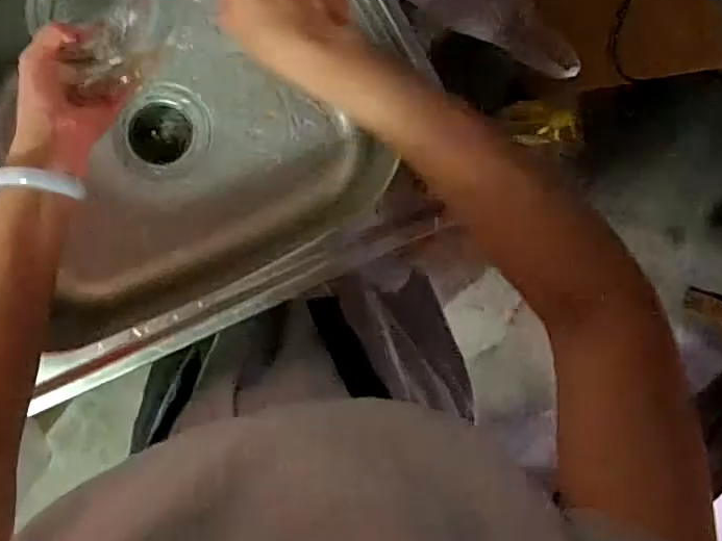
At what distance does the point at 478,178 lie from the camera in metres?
0.33

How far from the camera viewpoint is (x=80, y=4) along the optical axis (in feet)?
1.42

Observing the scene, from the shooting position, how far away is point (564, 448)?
0.895 feet

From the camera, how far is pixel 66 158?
1.244ft

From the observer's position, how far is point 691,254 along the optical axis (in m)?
1.39

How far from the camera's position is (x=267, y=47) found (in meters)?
0.34
